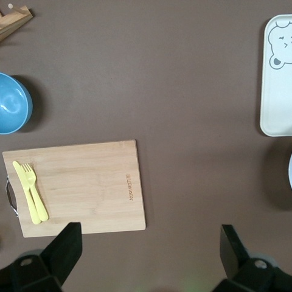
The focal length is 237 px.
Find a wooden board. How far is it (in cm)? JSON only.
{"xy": [79, 187], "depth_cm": 58.8}
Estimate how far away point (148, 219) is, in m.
0.621
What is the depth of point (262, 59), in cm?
53.2
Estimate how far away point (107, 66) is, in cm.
53.8
